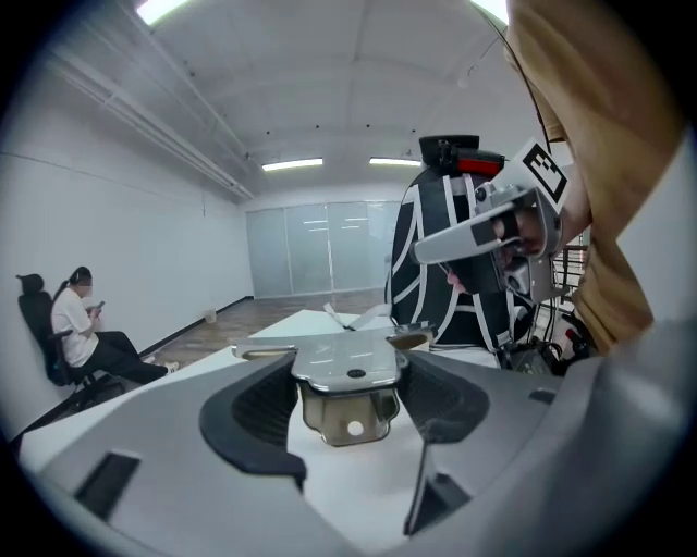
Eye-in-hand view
Can you tell how far the surface at (282,139) is from the camera? Roughly is fine. Answer in a sentence. The camera sees the surface at (282,139) at a depth of 3.0 m.
For this image, is the grey bracket at (349,369) less than 0.05 m away from the camera? Return a boolean. false
depth from camera for the surface at (428,208)
Roughly is fine. Answer in a sentence. The depth of the surface at (428,208) is 0.3 m.
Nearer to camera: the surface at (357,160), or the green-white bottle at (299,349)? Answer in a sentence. I can't spot any green-white bottle.
